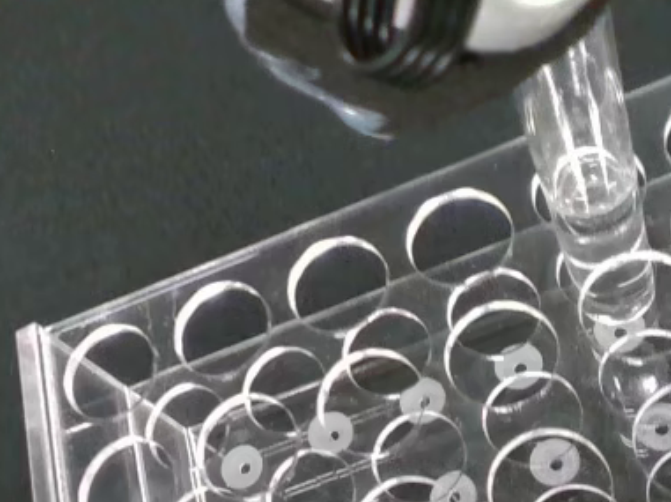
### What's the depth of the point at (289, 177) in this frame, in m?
0.298 m.

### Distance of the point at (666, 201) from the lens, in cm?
25.2 cm.

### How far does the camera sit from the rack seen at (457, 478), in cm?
24.3 cm.

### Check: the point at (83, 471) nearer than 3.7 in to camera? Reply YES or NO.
NO.

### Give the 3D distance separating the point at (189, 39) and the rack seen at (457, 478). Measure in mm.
164 mm.

